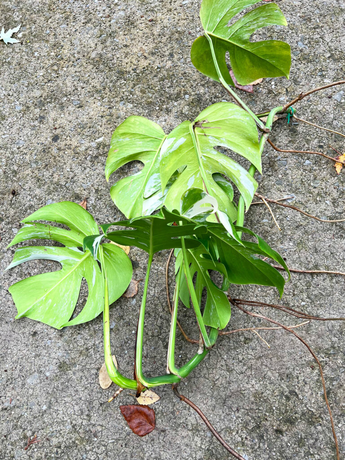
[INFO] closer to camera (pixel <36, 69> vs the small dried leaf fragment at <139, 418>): The small dried leaf fragment at <139, 418>
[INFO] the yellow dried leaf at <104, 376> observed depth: 78.8 cm
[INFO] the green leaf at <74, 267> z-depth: 81.3 cm
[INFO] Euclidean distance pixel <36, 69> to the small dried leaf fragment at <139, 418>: 71.1 cm
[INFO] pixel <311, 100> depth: 91.9 cm
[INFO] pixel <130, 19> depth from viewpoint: 105.4 cm
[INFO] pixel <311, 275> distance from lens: 81.4 cm
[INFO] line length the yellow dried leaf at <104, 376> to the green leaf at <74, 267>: 17.5 cm
